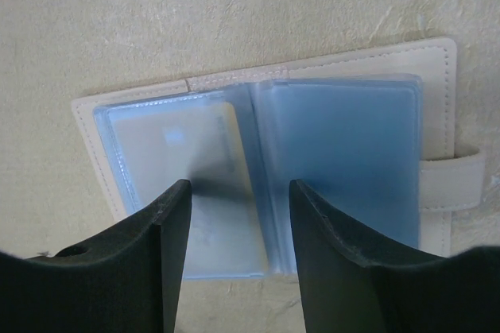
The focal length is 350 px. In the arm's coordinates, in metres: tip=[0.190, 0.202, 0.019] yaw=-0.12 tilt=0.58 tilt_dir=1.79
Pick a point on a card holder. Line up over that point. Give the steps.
Card holder: at (240, 137)
Going straight down, the gripper lands at: (242, 181)
Error right in the picture ≈ 0.001 m
Error up in the picture ≈ 0.020 m
Picture right, in the arm's axes = (cos(yaw), sin(yaw)) = (cos(-0.12), sin(-0.12)) = (0.993, -0.120)
Picture up, in the arm's axes = (-sin(yaw), cos(yaw)) = (0.120, 0.993)
Move = error right × picture right + error up × picture up = 0.001 × (0.993, -0.120) + 0.020 × (0.120, 0.993) = (0.003, 0.020) m
New position = tip + move = (0.190, 0.202) + (0.003, 0.020) = (0.193, 0.222) m
Distance to move = √(0.003² + 0.020²) = 0.02022 m
Already lined up (within 0.02 m)? 0.02022 ≥ 0.02, so no
